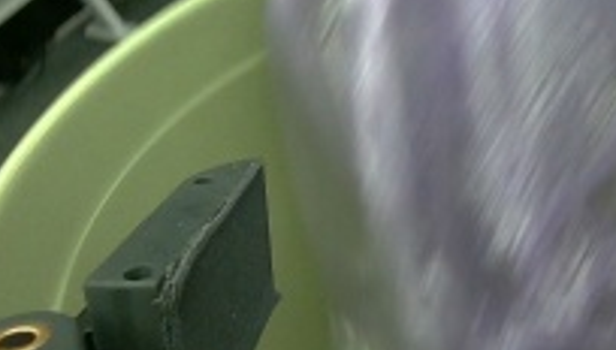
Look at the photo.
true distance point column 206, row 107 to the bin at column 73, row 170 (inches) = 2
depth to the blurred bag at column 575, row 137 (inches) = 4
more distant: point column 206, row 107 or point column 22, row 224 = point column 206, row 107
